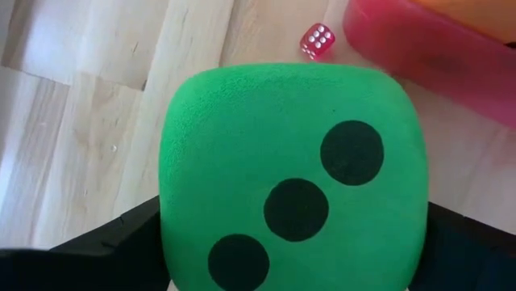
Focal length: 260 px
Q1. Consider the pink tray @ (423,47). Is the green die to its right or its left in the image?
A1. left

Q2. Tell me if the pink tray @ (423,47) is up or down from the green die in this photo.
A2. up

Q3. Toward the green die: does the pink tray @ (423,47) go closer to the camera or farther from the camera?
A3. closer

